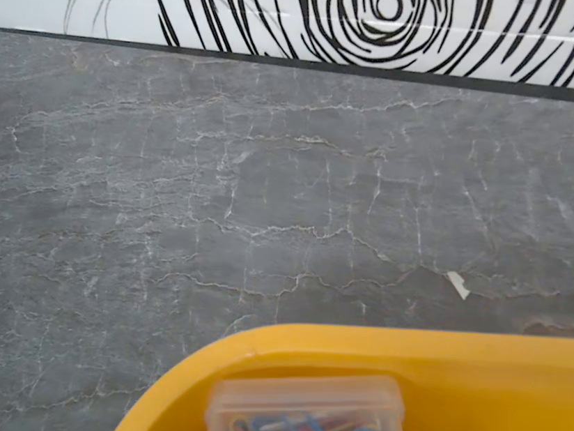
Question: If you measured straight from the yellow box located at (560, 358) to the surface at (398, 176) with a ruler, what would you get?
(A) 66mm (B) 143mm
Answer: B

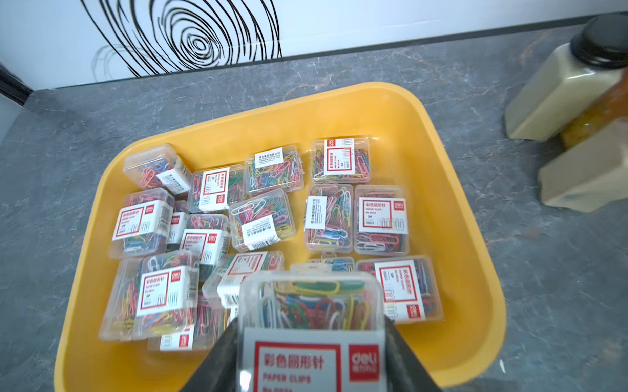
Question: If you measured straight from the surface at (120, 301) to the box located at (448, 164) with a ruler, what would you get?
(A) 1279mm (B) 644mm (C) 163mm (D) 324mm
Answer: D

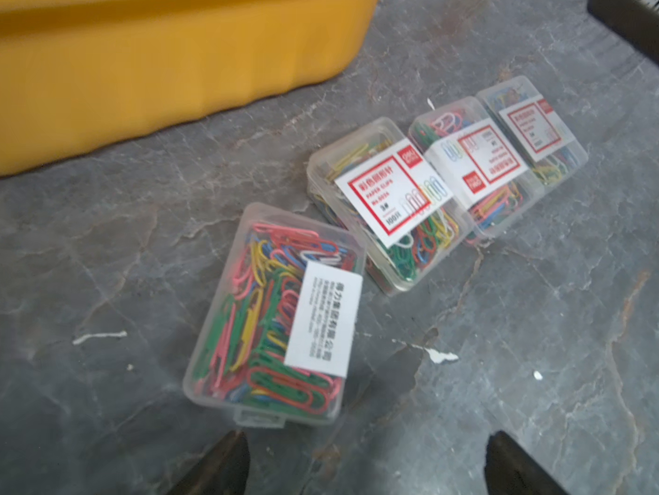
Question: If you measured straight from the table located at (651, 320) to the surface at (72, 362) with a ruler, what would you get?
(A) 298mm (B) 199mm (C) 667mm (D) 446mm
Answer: A

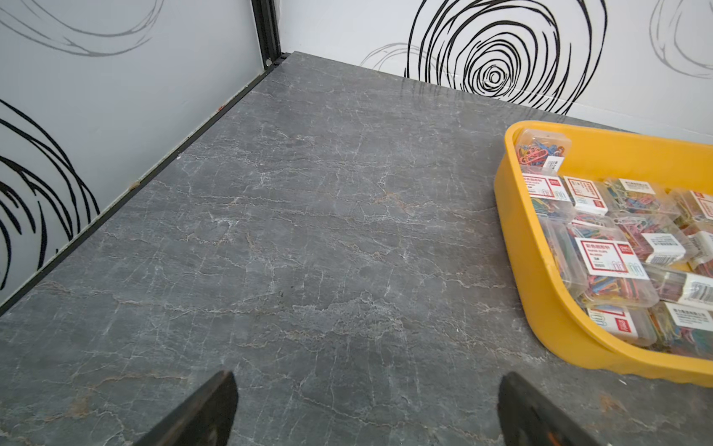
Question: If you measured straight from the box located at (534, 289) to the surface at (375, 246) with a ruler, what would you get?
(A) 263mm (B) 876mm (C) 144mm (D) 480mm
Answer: C

